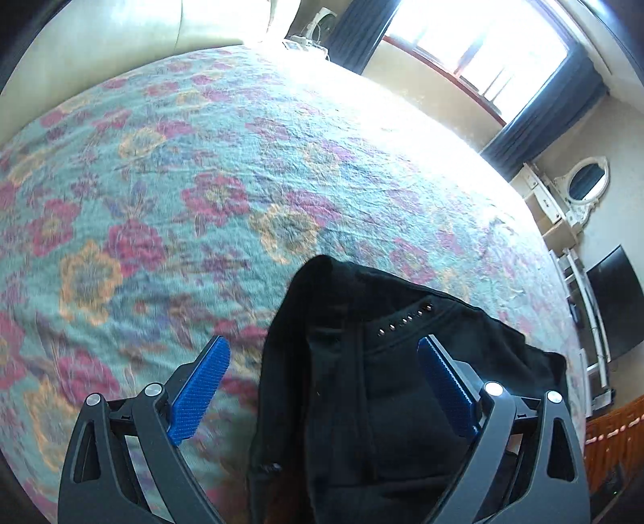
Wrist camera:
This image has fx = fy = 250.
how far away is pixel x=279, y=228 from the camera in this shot Around 26.7 cm
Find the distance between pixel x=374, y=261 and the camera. Around 30.1 cm
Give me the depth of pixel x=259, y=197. Around 27.9 cm
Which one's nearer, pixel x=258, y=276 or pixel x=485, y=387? Pixel x=485, y=387
